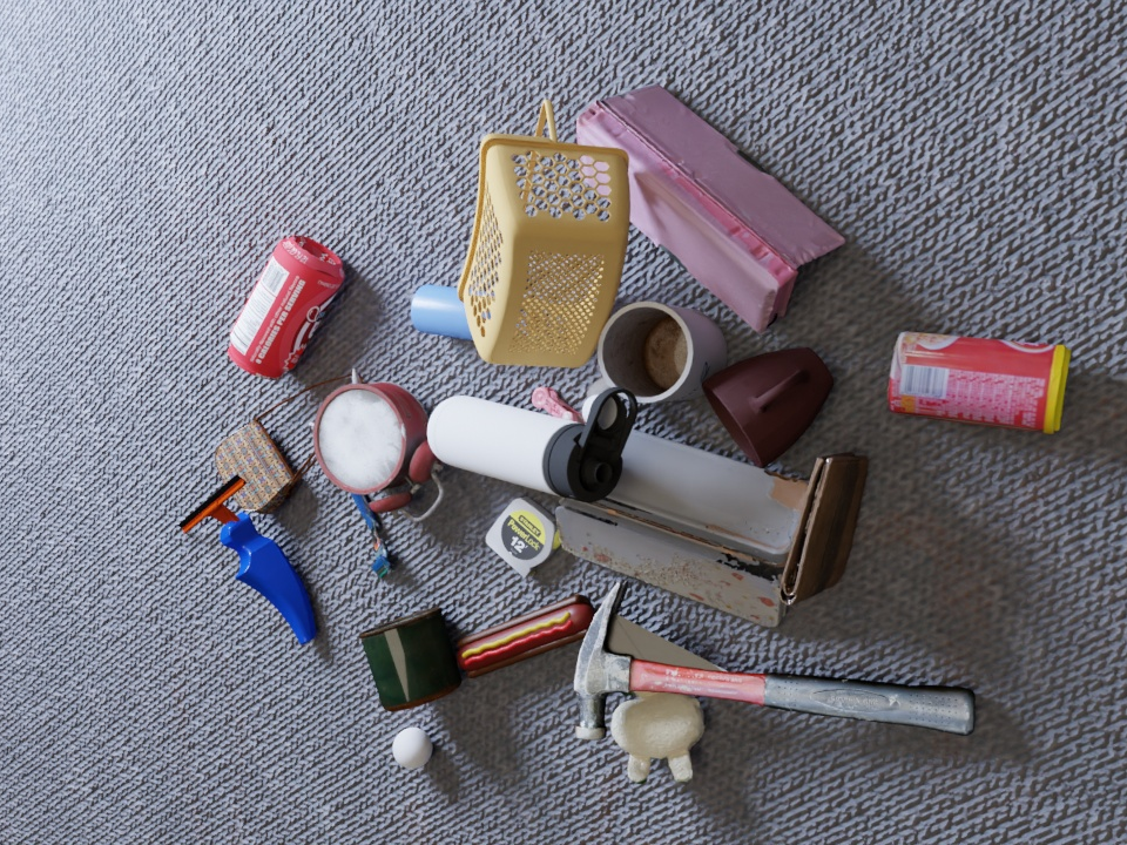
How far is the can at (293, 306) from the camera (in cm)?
111.8
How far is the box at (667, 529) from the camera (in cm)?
95.5
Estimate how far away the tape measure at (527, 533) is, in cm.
103.6
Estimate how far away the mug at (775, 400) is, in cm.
87.9
